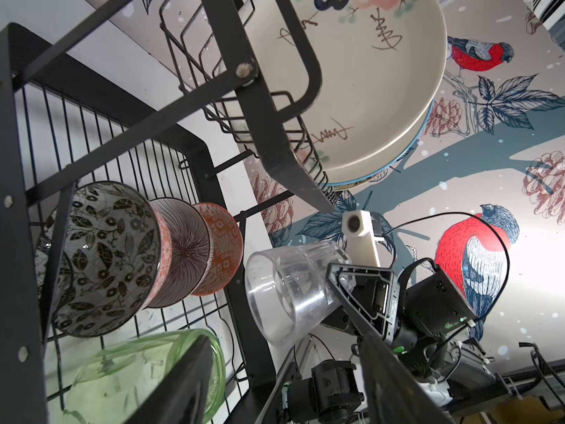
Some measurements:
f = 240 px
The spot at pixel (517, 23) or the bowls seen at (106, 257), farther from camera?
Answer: spot at pixel (517, 23)
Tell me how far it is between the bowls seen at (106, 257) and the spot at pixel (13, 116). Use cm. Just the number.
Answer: 12.6
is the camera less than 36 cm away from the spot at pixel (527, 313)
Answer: No.
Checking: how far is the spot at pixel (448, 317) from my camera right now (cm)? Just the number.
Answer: 27.7
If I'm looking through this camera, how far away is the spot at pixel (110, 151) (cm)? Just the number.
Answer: 15.1
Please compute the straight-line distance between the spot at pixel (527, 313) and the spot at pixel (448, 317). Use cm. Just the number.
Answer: 57.0
